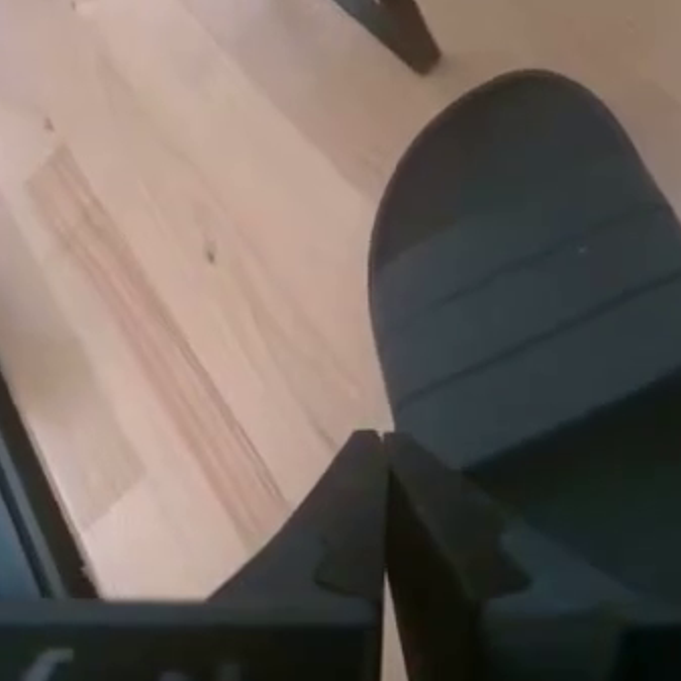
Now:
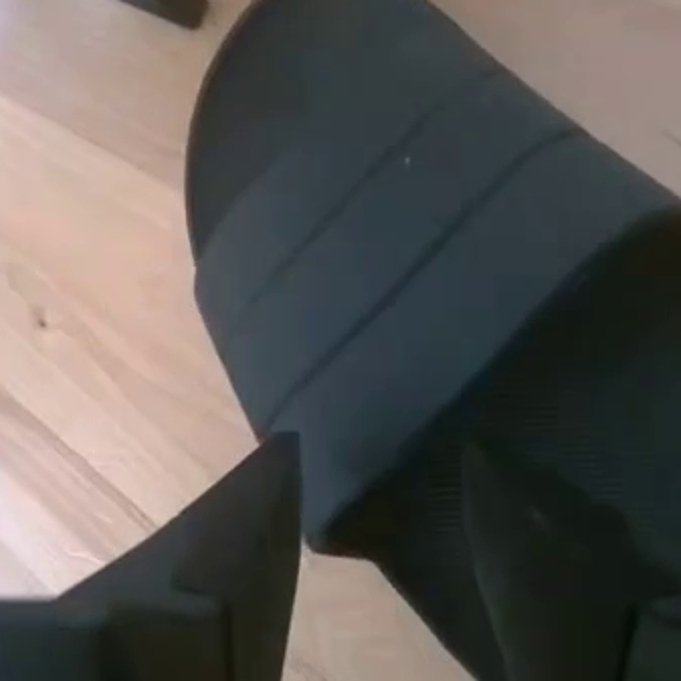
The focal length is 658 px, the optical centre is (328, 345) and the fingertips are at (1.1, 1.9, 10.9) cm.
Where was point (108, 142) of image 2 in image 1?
[316, 137]
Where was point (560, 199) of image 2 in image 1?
out of view
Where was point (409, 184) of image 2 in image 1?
[577, 265]
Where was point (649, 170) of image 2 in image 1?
out of view
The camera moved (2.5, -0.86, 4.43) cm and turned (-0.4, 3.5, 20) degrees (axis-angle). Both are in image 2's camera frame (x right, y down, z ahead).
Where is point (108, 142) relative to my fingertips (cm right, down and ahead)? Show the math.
Same point in image 1: (316, 137)
Lens distortion: small
Corrected for the turn = (316, 137) rotated by (0.4, -3.5, -20) degrees = (205, 154)
Parallax in x = 205 - 108 = 97 px
Pixels from centre = 205 - 328 = -123 px
Depth = (focal length × move right - pixels from centre × move ahead) / parallax = (658 × 2.5 - (-123) × 4.43) / 97 = (1645 - (-544.89)) / 97 = 2189.89 / 97 = 22.6 cm
Right of the camera = (x - centre x) × depth / focal length = (108 - 328) × 22.6 / 658 = -7.6 cm
Down from the camera = (y - centre y) × depth / focal length = (142 - 345) × 22.6 / 658 = -7.0 cm
From the fingertips = (right, down, depth) - fingertips = (-7.6, -7.0, 22.6) - (1.1, 1.9, 10.9) = (-8.7, -8.9, 11.7) cm
Would the fingertips close on that exact spot? no
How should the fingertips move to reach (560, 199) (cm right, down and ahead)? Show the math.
Same point in image 1: out of view, so can't triangulate
Estimated depth ≈ 10.3 cm
Right of the camera = (x - centre x) × depth / focal length = (560 - 328) × 10.3 / 658 = 3.6 cm
Down from the camera = (y - centre y) × depth / focal length = (199 - 345) × 10.3 / 658 = -2.3 cm
From the fingertips = (right, down, depth) - fingertips = (3.6, -2.3, 10.3) - (1.1, 1.9, 10.9) = (2.5, -4.2, -0.6) cm
Would the fingertips close on that exact spot? no
